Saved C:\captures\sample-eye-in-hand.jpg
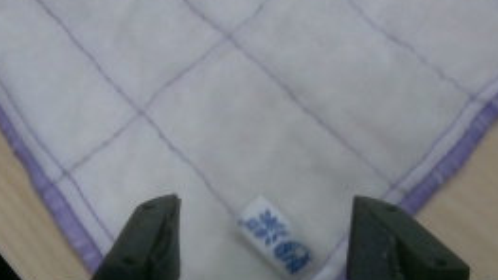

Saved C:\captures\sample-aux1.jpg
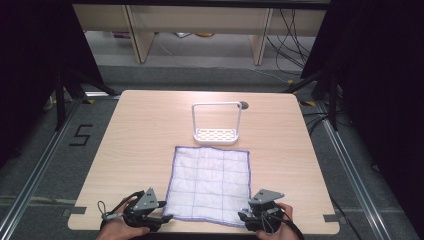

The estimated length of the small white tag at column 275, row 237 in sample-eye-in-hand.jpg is 1.0in.
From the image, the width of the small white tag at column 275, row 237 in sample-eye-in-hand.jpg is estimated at 0.5in.
